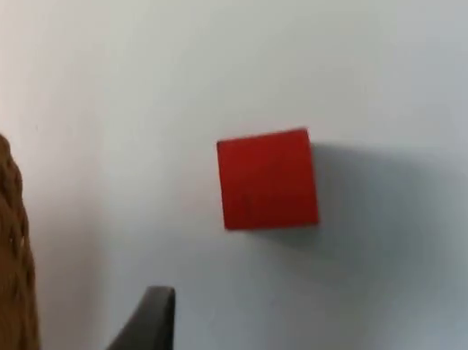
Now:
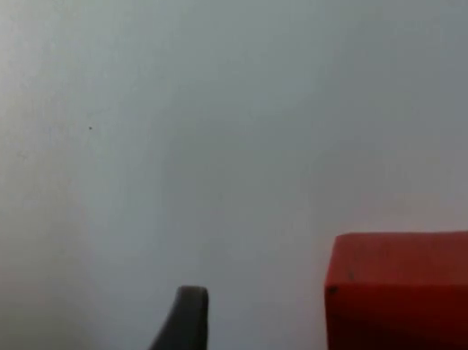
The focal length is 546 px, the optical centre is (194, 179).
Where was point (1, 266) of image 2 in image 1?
[55, 188]
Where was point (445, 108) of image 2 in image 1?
[280, 87]
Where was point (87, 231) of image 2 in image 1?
[106, 162]
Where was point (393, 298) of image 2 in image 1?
[246, 142]
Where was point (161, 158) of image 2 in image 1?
[147, 121]
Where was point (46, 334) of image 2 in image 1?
[80, 223]
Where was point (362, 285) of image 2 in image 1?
[234, 140]
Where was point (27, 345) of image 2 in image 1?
[68, 231]
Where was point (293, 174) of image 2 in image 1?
[213, 123]
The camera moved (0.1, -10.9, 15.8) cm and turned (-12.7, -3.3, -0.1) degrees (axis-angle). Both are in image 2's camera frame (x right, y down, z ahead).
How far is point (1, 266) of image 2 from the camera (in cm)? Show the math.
Same point in image 1: (55, 188)
Lens distortion: small
Corrected for the turn = (55, 188) rotated by (12.7, 3.3, 0.1) degrees = (86, 66)
Parallax in y = 66 - 266 = -200 px
Pixels from centre = 66 - 179 = -113 px
Depth = (focal length × move down - pixels from centre × move ahead) / parallax = (546 × (-10.9) - (-113) × 15.8) / (-200) = (-5951.4 - (-1785.4)) / (-200) = -4166 / (-200) = 20.8 cm
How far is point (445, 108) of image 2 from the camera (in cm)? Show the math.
Same point in image 1: (280, 87)
Lens distortion: small
Corrected for the turn = (280, 87) rotated by (12.7, 3.3, 0.1) degrees = (320, -46)
Parallax in y = -46 - 108 = -154 px
Pixels from centre = -46 - 179 = -225 px
Depth = (focal length × move down - pixels from centre × move ahead) / parallax = (546 × (-10.9) - (-225) × 15.8) / (-154) = (-5951.4 - (-3555)) / (-154) = -2396.4 / (-154) = 15.6 cm
